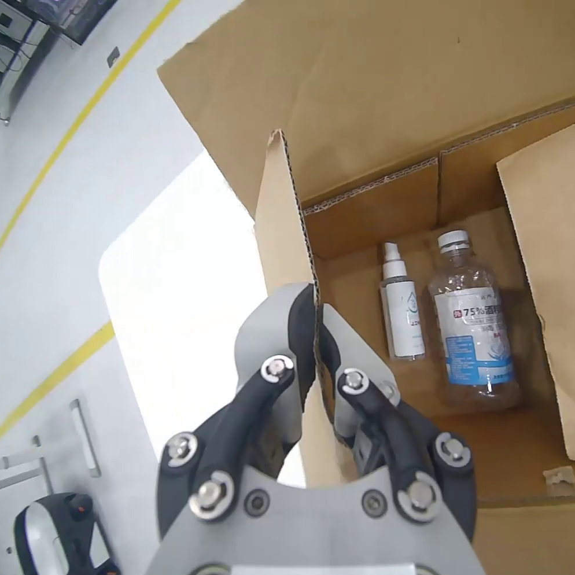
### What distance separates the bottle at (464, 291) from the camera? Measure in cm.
Its depth is about 26.4 cm.

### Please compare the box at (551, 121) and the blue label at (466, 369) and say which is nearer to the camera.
That's the box.

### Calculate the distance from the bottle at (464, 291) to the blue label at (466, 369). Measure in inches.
It comes to 2.9 in.

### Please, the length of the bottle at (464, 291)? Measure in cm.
17.8 cm or so.

